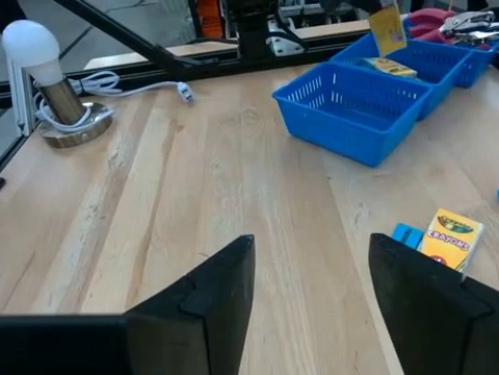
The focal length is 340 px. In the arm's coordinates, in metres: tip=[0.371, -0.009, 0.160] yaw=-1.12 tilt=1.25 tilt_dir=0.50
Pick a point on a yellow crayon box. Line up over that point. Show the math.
Yellow crayon box: pixel (451, 235)
Spot straight below the gripper: below the image
Error right in the image: about 0.117 m
Error up in the image: about 0.119 m
Image right, in the arm's axes = (cos(yaw), sin(yaw)) = (cos(-1.12), sin(-1.12)) = (0.436, -0.900)
Image up, in the arm's axes = (-sin(yaw), cos(yaw)) = (0.900, 0.436)
Move = error right * image right + error up * image up = 0.117 * (0.436, -0.900) + 0.119 * (0.900, 0.436) = (0.158, -0.053) m
Goal = tip + move = (0.371, -0.009) + (0.158, -0.053) = (0.529, -0.062) m
Distance to move = sqrt(0.158^2 + (-0.053)^2) = 0.167 m
Lined up before moving (within 0.02 m)? 0.167 >= 0.02, so no
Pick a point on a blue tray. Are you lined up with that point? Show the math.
Blue tray: pixel (350, 107)
Spot straight below the gripper: below the image
Error right in the image: about 0.070 m
Error up in the image: about 0.358 m
Image right, in the arm's axes = (cos(yaw), sin(yaw)) = (cos(-1.12), sin(-1.12)) = (0.436, -0.900)
Image up, in the arm's axes = (-sin(yaw), cos(yaw)) = (0.900, 0.436)
Move = error right * image right + error up * image up = 0.070 * (0.436, -0.900) + 0.358 * (0.900, 0.436) = (0.353, 0.093) m
Goal = tip + move = (0.371, -0.009) + (0.353, 0.093) = (0.724, 0.084) m
Distance to move = sqrt(0.353^2 + 0.093^2) = 0.365 m
Lined up (within 0.02 m)? 0.365 >= 0.02, so no
